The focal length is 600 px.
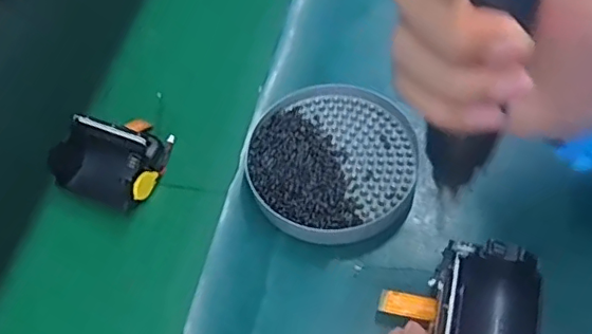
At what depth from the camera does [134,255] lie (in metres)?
0.396

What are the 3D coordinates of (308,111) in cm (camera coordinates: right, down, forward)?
(0.9, -4.0, 42.5)

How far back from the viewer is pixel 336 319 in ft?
1.172

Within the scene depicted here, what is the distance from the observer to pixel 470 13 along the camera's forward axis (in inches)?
8.05

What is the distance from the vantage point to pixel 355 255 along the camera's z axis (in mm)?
373

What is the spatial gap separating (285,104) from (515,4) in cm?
23.3

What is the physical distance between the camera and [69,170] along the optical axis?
428mm

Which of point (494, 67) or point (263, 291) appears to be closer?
point (494, 67)

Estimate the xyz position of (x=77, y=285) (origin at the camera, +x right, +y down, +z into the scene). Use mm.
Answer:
(-142, 77, 388)

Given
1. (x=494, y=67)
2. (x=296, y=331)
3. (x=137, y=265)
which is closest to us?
(x=494, y=67)

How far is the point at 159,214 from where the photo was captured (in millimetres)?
412

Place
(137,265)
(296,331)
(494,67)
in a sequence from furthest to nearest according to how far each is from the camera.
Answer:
(137,265) > (296,331) > (494,67)

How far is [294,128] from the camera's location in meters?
0.413

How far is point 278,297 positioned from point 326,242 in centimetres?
4.6

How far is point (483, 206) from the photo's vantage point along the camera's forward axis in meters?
0.389

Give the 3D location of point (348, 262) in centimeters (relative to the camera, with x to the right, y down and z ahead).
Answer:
(3.3, 5.9, 37.0)

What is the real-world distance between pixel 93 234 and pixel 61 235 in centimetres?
2.3

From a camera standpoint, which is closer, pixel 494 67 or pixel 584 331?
pixel 494 67

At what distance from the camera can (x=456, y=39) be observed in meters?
0.209

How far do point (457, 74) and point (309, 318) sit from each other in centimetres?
19.5

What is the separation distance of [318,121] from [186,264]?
134 millimetres

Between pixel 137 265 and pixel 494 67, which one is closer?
pixel 494 67

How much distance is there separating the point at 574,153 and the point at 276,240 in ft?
0.604
